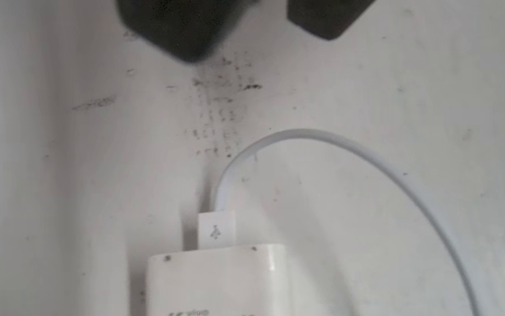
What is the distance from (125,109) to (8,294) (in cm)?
8.8

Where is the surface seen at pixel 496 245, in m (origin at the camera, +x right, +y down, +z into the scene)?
(0.076, 0.027, 0.131)

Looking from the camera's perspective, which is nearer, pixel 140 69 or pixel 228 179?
pixel 228 179

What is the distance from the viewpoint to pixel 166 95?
16.8cm

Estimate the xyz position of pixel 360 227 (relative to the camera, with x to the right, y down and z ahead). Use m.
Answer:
(0.037, 0.023, 0.138)

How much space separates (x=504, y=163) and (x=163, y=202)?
11.8 cm

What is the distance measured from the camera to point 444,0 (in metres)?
0.166

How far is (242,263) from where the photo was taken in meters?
0.112

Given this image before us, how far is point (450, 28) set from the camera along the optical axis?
0.531 feet

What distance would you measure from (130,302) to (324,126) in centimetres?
9.6

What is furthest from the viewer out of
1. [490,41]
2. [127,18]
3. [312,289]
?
[490,41]

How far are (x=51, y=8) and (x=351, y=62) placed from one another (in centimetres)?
14.7

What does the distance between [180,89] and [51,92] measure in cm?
6.4

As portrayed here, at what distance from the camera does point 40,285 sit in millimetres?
143

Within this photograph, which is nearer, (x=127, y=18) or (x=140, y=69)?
(x=127, y=18)

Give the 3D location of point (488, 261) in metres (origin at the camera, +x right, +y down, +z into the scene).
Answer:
(0.073, 0.032, 0.130)

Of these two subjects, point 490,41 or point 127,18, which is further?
point 490,41

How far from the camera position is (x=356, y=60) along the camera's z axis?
0.531 feet

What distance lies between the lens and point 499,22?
16.0 cm

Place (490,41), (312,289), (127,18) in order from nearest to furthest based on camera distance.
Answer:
(127,18)
(312,289)
(490,41)

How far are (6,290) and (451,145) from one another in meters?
0.177

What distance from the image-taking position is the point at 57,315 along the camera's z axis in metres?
0.137

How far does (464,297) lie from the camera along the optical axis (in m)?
0.126
